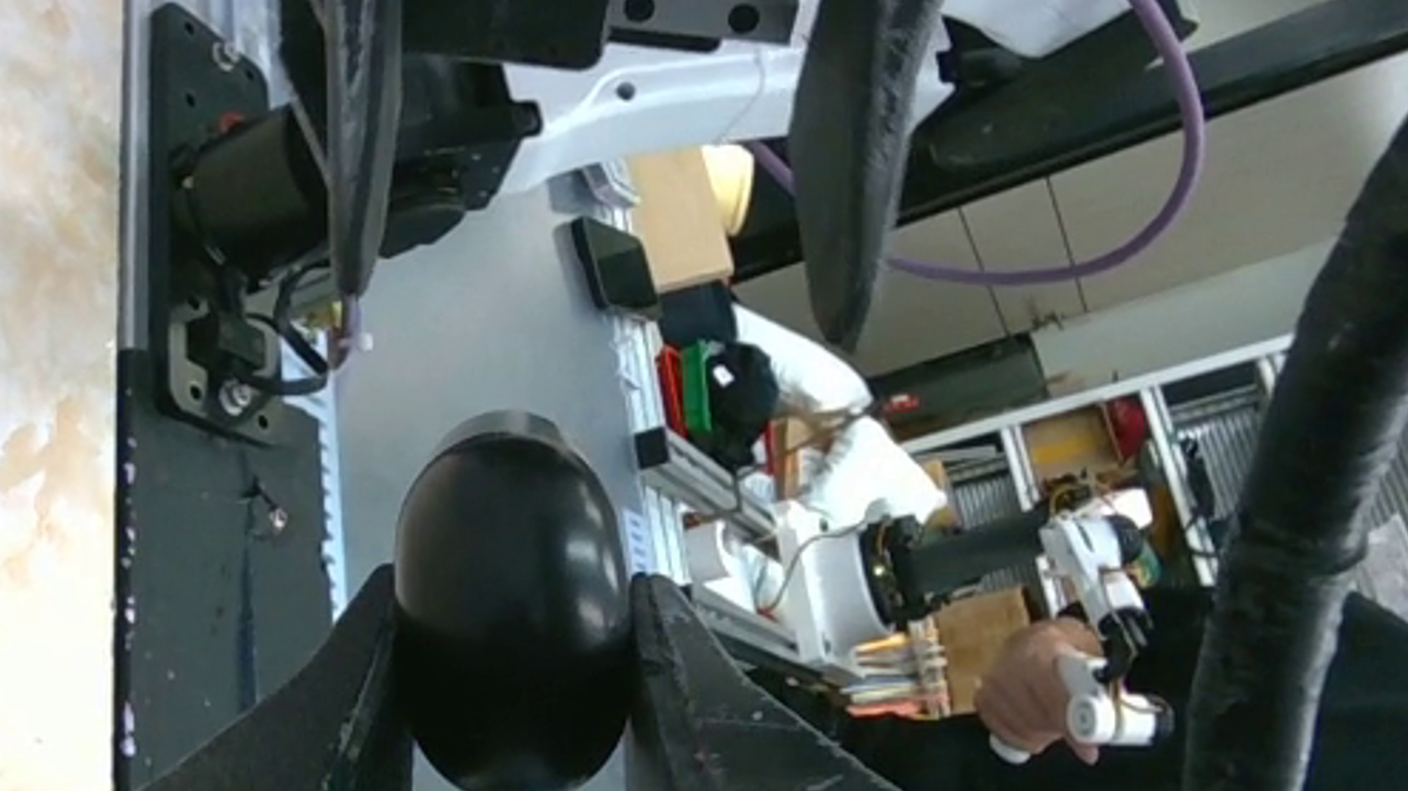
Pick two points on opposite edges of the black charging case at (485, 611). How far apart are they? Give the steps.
Real span ≈ 2.2 cm
Edges: (398, 619), (628, 599)
Apparent span = √((628 − 398)² + (619 − 599)²) = 231 px
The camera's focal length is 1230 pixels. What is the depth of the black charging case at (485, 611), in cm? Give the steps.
Distance from the camera = focal length × real span ÷ apparent span = 1230 × 2.2 ÷ 231 = 11.7 cm
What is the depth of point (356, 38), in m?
0.17
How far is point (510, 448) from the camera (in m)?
0.12
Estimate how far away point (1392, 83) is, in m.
3.80
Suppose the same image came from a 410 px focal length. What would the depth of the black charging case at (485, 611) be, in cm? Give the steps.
Distance from the camera = focal length × real span ÷ apparent span = 410 × 2.2 ÷ 231 = 3.9 cm
